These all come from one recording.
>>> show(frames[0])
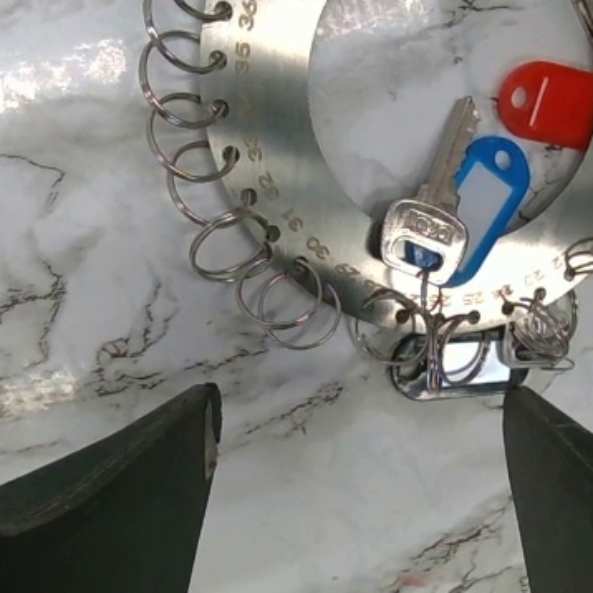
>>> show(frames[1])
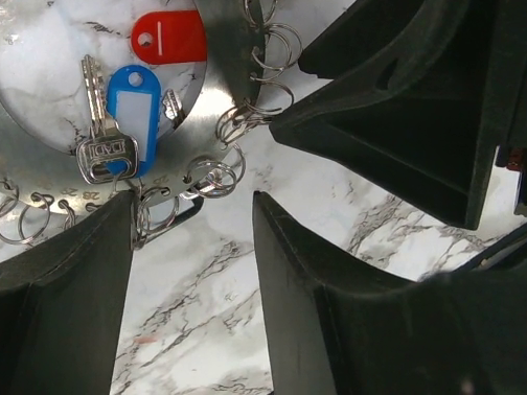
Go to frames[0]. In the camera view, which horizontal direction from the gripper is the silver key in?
right
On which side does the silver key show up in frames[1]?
left
